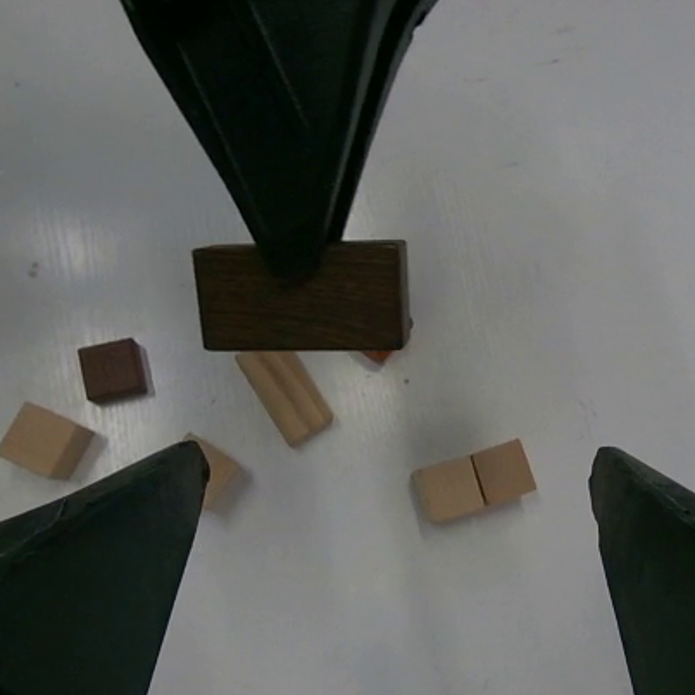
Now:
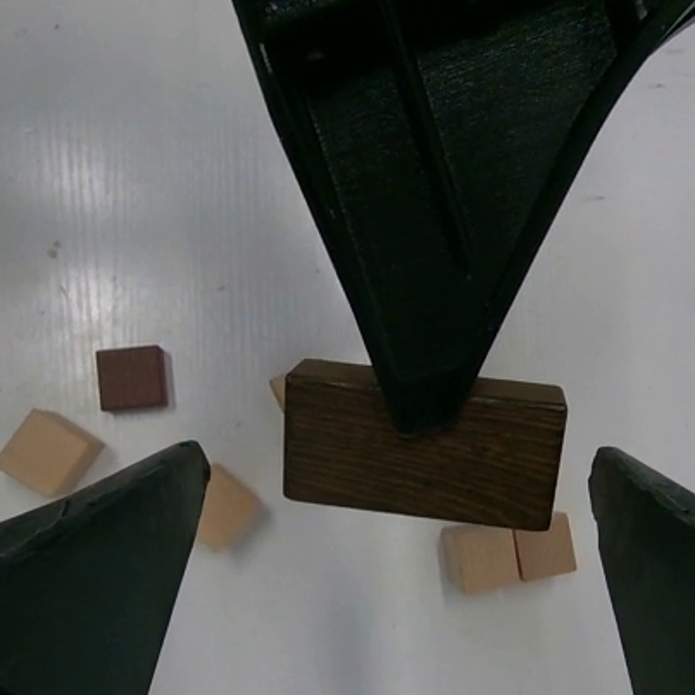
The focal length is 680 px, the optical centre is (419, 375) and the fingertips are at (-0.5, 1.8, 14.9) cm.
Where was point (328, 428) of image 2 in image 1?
[228, 287]
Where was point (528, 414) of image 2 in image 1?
[367, 254]
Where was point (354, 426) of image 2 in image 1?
[245, 283]
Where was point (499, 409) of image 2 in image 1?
[346, 253]
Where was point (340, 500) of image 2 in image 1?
[243, 345]
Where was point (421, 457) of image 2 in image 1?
[297, 300]
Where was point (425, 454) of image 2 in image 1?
[299, 297]
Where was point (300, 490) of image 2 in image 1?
[215, 342]
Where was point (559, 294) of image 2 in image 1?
[493, 253]
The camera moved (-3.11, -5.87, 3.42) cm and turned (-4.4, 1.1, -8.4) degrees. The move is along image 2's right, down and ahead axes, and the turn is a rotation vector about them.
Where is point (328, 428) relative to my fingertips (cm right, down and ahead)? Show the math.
In image 1: (228, 287)
Lens distortion: small
With the camera's turn undone = (228, 287) rotated by (4.4, -1.1, 8.4) degrees = (230, 204)
Shift in y = 204 − 428 = -224 px
Pixels from centre = 204 − 375 = -171 px
Depth = (focal length × move down − pixels from centre × move ahead) ÷ shift = (680 × (-5.87) − (-171) × 3.42) ÷ (-224) = (-3991.6 − (-584.82)) ÷ (-224) = -3406.78 ÷ (-224) = 15.2 cm
Right of the camera = (x − centre x) × depth ÷ focal length = (328 − 419) × 15.2 ÷ 680 = -2.0 cm
Down from the camera = (y − centre y) × depth ÷ focal length = (428 − 375) × 15.2 ÷ 680 = 1.2 cm
From the fingertips = (right, down, depth) − fingertips = (-2.0, 1.2, 15.2) − (-0.5, 1.8, 14.9) = (-1.5, -0.6, 0.3) cm
Would the fingertips close on that exact spot? maybe
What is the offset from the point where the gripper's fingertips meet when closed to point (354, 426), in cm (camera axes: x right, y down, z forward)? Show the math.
In image 1: (245, 283)
Lens distortion: small
With the camera's turn undone = (245, 283) rotated by (4.4, -1.1, 8.4) degrees = (248, 203)
Shift in y = 203 − 426 = -223 px
Pixels from centre = 203 − 375 = -172 px
Depth = (focal length × move down − pixels from centre × move ahead) ÷ shift = (680 × (-5.87) − (-172) × 3.42) ÷ (-223) = (-3991.6 − (-588.24)) ÷ (-223) = -3403.36 ÷ (-223) = 15.3 cm
Right of the camera = (x − centre x) × depth ÷ focal length = (354 − 419) × 15.3 ÷ 680 = -1.5 cm
Down from the camera = (y − centre y) × depth ÷ focal length = (426 − 375) × 15.3 ÷ 680 = 1.1 cm
From the fingertips = (right, down, depth) − fingertips = (-1.5, 1.1, 15.3) − (-0.5, 1.8, 14.9) = (-1.0, -0.7, 0.4) cm
Would the fingertips close on that exact spot? maybe
